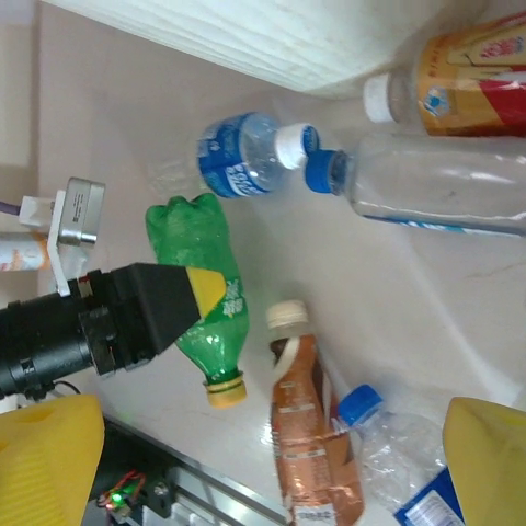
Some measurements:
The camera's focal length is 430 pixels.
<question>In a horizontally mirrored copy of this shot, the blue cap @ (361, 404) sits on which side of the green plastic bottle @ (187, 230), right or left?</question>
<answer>left</answer>
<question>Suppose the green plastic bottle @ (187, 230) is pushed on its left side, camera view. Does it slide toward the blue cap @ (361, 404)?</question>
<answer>yes</answer>
